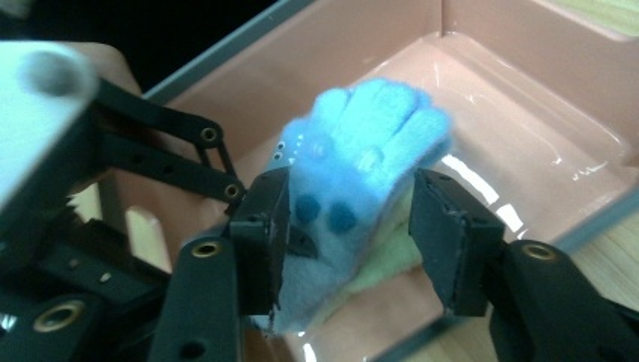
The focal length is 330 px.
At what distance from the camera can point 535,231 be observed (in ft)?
0.581

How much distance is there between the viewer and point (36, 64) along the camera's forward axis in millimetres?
93

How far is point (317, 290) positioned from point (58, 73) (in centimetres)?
10.9

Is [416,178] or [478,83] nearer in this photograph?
[416,178]

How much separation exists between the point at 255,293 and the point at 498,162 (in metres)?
0.181

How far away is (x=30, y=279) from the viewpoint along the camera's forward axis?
8.3cm

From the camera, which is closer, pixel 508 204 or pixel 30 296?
pixel 30 296

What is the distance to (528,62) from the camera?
0.695 ft

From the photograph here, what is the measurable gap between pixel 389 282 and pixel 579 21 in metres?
0.171

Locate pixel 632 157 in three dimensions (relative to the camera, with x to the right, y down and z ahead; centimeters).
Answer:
(17.1, -1.2, 17.7)

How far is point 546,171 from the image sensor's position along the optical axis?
0.621 feet

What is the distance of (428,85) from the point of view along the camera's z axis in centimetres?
24.3

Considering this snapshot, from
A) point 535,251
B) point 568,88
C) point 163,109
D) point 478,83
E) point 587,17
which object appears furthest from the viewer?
point 478,83

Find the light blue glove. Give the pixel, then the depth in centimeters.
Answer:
(354, 151), 14.7 centimeters

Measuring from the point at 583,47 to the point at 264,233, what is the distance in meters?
0.202

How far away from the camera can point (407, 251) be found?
0.531ft

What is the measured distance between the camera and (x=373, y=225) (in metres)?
0.125

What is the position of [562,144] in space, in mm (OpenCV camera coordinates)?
(145, -22, 193)
